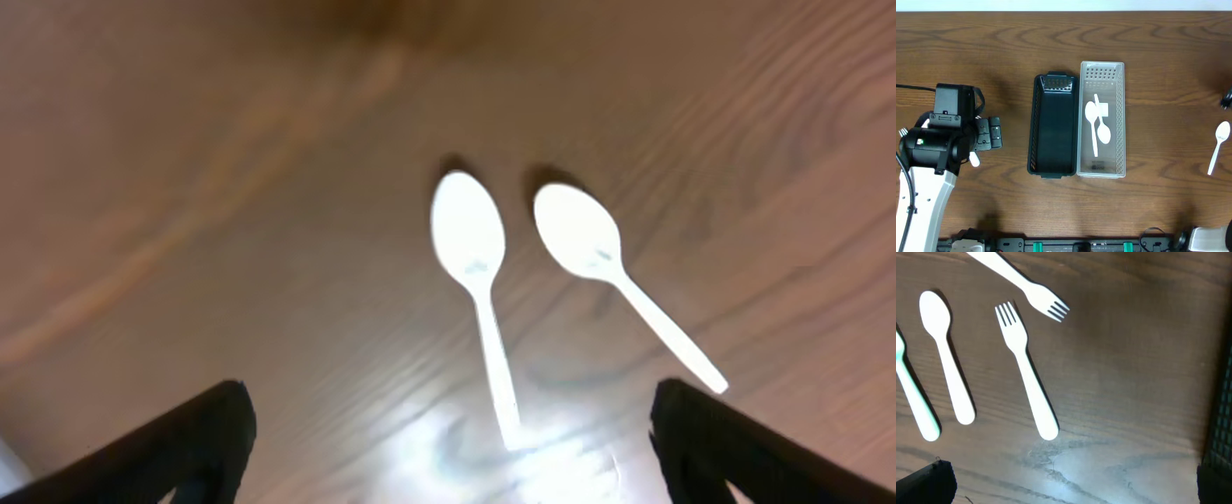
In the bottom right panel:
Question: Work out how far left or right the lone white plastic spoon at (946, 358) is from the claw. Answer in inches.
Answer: left: 5.9 inches

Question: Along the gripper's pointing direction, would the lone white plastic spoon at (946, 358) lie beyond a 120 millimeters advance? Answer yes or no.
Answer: yes

